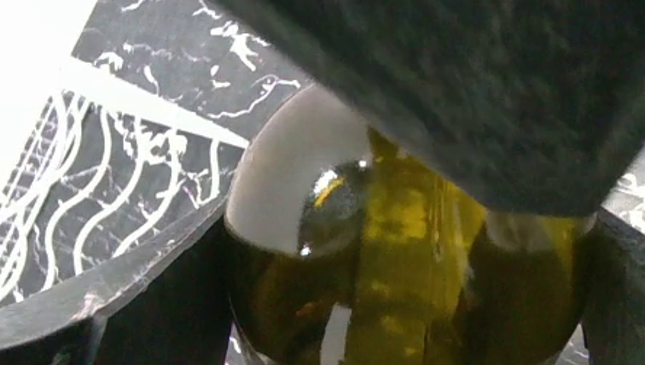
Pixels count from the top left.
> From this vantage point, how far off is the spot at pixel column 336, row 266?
10.7 cm
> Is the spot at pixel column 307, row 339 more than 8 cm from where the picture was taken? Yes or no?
Yes
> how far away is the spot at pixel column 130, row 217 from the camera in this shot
44.7 cm
